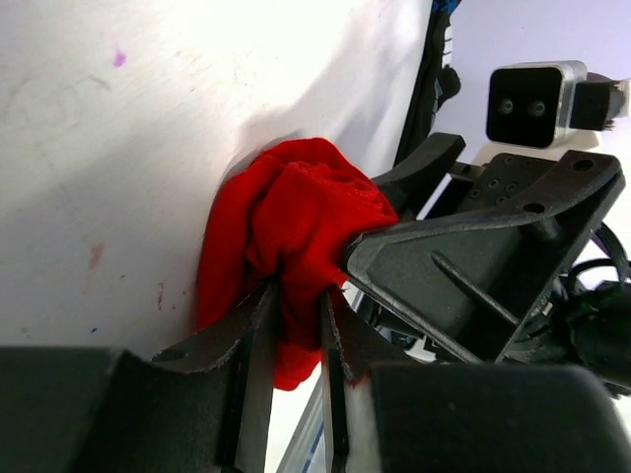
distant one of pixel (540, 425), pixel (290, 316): pixel (290, 316)
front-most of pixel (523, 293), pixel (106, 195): pixel (106, 195)
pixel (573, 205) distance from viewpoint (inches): 6.1
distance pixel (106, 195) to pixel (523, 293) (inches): 5.9
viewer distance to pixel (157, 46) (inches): 3.2
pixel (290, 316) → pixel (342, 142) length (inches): 4.8
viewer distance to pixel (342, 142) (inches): 8.7
